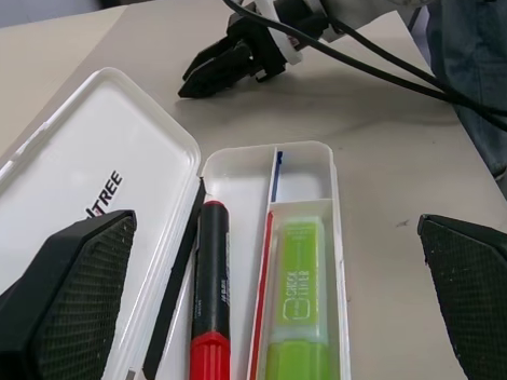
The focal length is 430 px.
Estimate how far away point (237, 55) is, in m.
0.372
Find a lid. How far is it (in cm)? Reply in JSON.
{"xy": [110, 151], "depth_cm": 23.3}
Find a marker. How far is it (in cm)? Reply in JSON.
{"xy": [210, 345], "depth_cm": 19.3}
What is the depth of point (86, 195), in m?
0.209
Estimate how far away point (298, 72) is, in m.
0.401
